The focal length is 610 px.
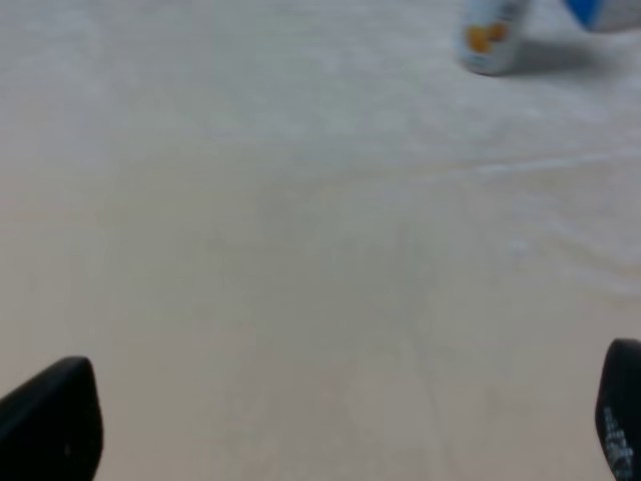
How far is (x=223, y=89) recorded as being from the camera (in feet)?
1.520

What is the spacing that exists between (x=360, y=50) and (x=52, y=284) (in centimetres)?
29.9

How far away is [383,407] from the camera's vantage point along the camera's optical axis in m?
0.333

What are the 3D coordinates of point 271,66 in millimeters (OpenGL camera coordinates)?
(-43, 140, -483)

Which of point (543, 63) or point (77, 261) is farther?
point (543, 63)

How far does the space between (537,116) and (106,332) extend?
0.344 m

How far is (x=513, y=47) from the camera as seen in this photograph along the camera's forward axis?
0.471 m

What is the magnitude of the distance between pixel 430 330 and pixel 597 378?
9.5 cm

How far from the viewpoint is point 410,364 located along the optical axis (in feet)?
1.146

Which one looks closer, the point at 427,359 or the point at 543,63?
the point at 427,359

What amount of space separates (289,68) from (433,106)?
117 mm

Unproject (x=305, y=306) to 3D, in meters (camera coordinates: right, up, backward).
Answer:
(-0.012, -0.037, -0.367)

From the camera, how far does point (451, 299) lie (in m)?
0.377

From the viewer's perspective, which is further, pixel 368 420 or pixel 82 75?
pixel 82 75

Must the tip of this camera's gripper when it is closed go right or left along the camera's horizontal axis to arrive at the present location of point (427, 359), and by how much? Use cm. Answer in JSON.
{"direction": "right", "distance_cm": 5.5}

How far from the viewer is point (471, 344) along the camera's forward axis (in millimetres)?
358

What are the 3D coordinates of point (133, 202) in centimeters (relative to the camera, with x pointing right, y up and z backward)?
(-12.6, 2.7, -39.8)

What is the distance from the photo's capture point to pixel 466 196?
0.423m

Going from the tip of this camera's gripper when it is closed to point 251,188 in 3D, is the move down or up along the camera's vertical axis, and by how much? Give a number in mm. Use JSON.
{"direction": "up", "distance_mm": 68}

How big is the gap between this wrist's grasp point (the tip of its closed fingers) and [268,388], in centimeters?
21.9

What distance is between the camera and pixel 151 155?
1.382 feet

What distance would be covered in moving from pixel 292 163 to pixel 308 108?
5.6 cm

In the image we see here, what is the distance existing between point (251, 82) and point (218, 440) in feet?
0.898

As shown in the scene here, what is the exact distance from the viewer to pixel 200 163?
42.1 cm

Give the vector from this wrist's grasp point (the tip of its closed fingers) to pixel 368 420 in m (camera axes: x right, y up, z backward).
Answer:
(0.019, -0.065, -0.205)
